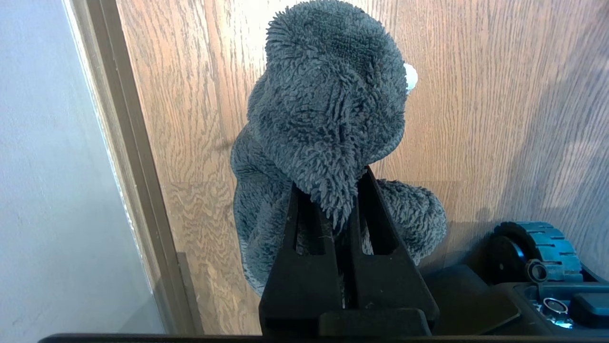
**Question:** between the surface at column 471, row 229 and the surface at column 14, row 227 which is further from camera
**Answer:** surface at column 471, row 229

**Question:** Distance of the surface at column 165, row 257 from the lens? Report lengths in millimeters. Digits only.
**Answer:** 544

**Question:** Is the surface at column 492, row 59 in excess of 700 mm from the lens? (Y/N)
**Answer:** N.

**Question:** From where this photo was taken, how far away is the surface at column 540, row 31? Report lengths in millimeters. Digits only.
**Answer:** 416

**Question:** distance the surface at column 540, row 31 and the surface at column 492, row 59
Report lengths in millimeters. Digits only.
**Answer:** 66

**Question:** distance from camera to the surface at column 423, row 116? Report lengths in millimeters. Digits only.
**Answer:** 470

**Question:** In this image, is the surface at column 544, row 102 over 310 mm away from the camera? (Y/N)
**Answer:** Y.

